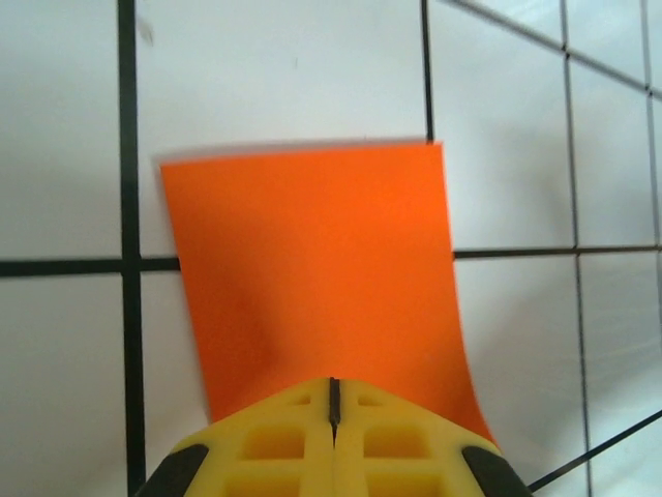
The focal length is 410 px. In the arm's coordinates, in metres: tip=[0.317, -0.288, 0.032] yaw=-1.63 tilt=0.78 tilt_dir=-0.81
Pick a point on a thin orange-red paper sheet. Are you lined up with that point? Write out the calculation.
Thin orange-red paper sheet: pixel (316, 256)
Where the gripper would land, going straight down: (286, 379)
Offset right in the picture ≈ 0.009 m
Offset up in the picture ≈ 0.035 m
Picture right, in the arm's axes = (cos(yaw), sin(yaw)) = (cos(-1.63), sin(-1.63)) = (-0.059, -0.998)
Picture up, in the arm's axes = (-sin(yaw), cos(yaw)) = (0.998, -0.059)
Move = offset right × picture right + offset up × picture up = 0.009 × (-0.059, -0.998) + 0.035 × (0.998, -0.059) = (0.034, -0.011) m
Goal = tip + move = (0.317, -0.288) + (0.034, -0.011) = (0.351, -0.299) m
Length of the move = √(0.034² + (-0.011)²) = 0.036 m
Lined up (within 0.02 m)? 0.036 ≥ 0.02, so no
